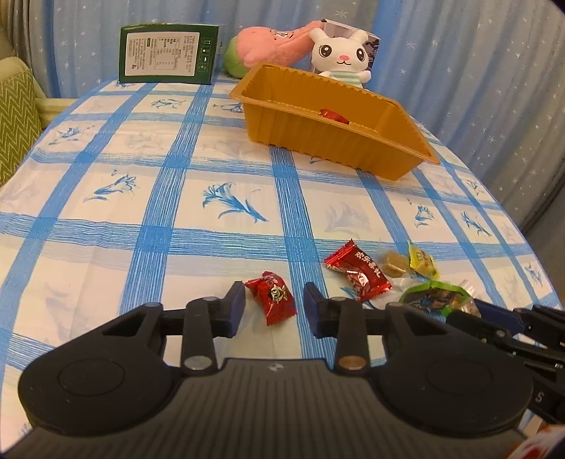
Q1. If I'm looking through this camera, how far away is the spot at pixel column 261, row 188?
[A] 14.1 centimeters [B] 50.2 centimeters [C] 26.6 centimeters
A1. C

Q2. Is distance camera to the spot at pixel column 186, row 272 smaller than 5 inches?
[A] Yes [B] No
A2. B

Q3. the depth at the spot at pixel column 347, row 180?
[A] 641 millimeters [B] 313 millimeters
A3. B

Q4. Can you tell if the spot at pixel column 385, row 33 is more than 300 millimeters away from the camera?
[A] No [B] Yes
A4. B

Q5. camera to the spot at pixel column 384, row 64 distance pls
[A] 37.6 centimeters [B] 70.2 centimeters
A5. B

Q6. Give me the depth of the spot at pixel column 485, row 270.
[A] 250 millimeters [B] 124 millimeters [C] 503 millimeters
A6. A

